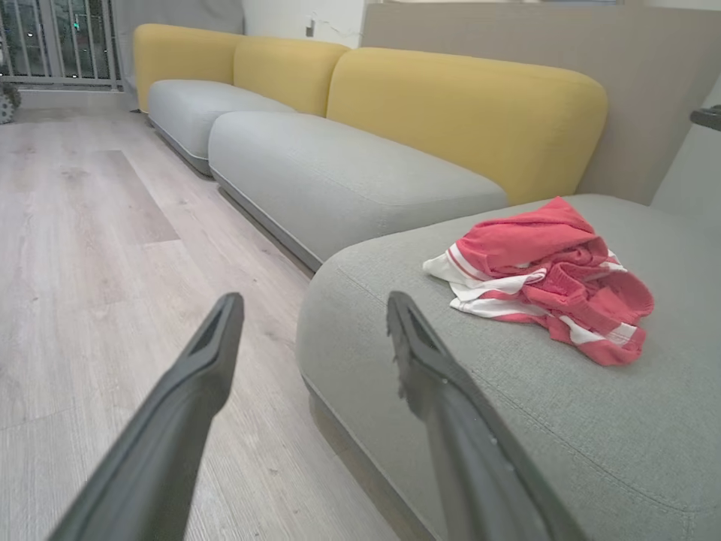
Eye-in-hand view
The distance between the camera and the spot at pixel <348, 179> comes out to 965 millimeters.
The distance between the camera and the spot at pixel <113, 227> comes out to 1203 millimeters.
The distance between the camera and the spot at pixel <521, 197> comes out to 1186 millimeters.
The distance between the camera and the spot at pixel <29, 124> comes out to 2162 millimeters.
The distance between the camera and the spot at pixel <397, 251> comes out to 604 millimeters.
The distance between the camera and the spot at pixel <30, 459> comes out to 533 millimeters.
